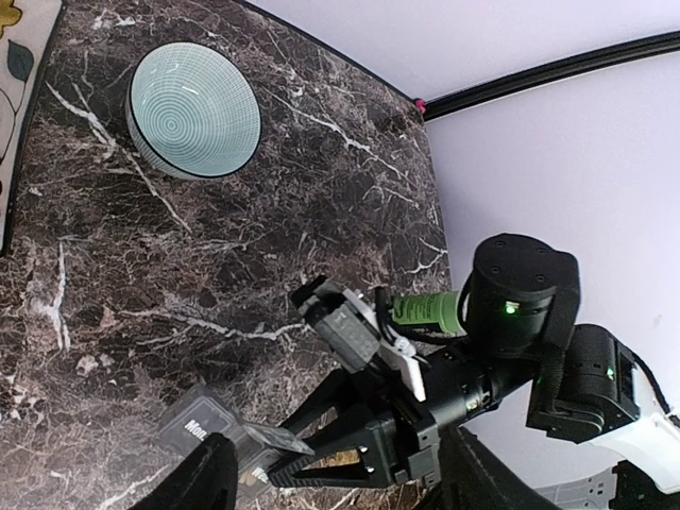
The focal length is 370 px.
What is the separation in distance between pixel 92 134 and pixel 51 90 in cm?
5.0

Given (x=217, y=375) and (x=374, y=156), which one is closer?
(x=217, y=375)

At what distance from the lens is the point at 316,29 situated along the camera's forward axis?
1.512ft

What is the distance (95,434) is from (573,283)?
12.46 inches

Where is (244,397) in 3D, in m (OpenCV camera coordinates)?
(-0.074, 0.122, 0.294)

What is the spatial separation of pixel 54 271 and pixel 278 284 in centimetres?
20.2

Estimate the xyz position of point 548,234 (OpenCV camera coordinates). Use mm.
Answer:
(414, -43, 607)

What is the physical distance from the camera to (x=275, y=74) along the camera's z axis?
38.2cm

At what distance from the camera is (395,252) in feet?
1.71

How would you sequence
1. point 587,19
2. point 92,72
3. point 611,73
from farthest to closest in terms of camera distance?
point 611,73, point 587,19, point 92,72

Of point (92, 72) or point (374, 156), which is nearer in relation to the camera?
point (92, 72)

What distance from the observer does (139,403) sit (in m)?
0.22

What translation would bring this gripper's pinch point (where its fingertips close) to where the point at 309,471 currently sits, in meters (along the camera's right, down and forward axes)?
(-0.016, 0.087, 0.119)

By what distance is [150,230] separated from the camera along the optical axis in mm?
253

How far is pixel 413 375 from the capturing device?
0.661 feet

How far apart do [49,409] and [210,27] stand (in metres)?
0.37

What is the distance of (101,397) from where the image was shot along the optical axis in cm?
20.3

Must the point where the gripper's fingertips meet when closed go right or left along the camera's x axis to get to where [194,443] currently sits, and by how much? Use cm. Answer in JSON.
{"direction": "left", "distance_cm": 8.0}

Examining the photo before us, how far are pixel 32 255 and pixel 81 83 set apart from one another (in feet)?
0.45

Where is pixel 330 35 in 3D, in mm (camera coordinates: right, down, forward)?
(1, -332, 480)

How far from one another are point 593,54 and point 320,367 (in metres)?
0.73

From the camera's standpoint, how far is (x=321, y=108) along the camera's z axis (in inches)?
17.17

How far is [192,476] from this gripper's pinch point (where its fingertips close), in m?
0.04

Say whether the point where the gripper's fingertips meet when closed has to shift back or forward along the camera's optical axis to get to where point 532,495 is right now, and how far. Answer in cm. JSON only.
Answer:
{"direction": "back", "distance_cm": 3.9}

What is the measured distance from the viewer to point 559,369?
202mm

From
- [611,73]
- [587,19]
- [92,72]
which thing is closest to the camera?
[92,72]

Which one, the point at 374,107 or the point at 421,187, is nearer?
the point at 374,107
